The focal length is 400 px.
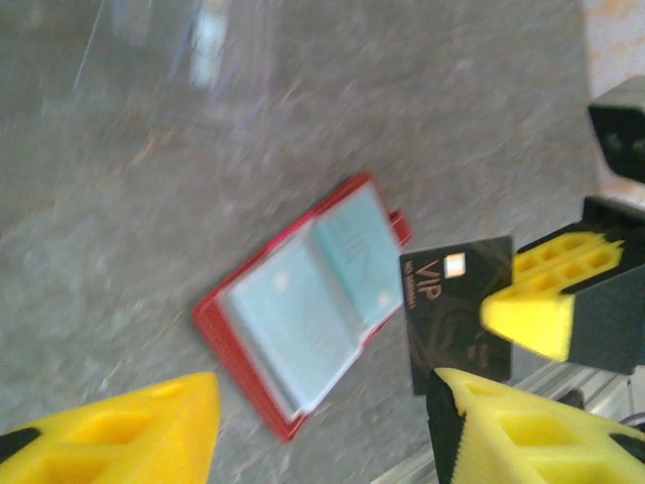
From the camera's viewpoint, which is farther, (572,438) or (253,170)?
(253,170)

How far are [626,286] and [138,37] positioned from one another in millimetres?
254

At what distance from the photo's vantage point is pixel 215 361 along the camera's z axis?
0.22 meters

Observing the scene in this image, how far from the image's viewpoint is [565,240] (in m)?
0.20

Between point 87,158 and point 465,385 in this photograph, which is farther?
point 87,158

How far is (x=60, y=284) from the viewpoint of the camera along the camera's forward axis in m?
0.18

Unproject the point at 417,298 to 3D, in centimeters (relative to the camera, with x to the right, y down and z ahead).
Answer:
(4.8, 2.7, 18.9)

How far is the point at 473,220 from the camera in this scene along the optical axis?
383 millimetres

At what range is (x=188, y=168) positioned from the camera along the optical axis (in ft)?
0.70

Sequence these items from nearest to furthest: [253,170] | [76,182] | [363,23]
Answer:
[76,182]
[253,170]
[363,23]

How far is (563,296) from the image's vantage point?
166 mm

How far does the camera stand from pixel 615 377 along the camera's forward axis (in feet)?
1.98

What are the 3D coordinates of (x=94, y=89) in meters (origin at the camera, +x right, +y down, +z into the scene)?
(-0.107, -0.073, 0.188)

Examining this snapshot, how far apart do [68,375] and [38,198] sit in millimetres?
80

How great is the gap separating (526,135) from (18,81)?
0.48m

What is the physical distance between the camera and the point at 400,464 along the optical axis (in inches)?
12.00

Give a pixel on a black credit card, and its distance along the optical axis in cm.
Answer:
[456,308], 19.1 cm

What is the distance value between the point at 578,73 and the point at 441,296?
57.2 centimetres
